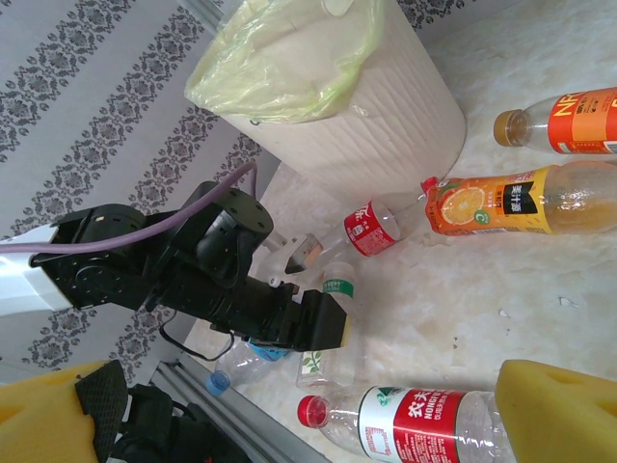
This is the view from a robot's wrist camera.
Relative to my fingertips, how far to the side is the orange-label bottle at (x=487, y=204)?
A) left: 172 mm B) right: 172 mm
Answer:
B)
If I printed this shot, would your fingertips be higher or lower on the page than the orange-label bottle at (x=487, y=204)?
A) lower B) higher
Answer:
A)
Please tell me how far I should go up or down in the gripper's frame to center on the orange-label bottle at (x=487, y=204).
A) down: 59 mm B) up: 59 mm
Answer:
A)
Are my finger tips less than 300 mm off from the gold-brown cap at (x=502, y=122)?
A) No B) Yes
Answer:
A)
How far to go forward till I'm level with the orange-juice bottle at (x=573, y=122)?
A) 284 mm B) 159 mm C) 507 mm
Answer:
A)
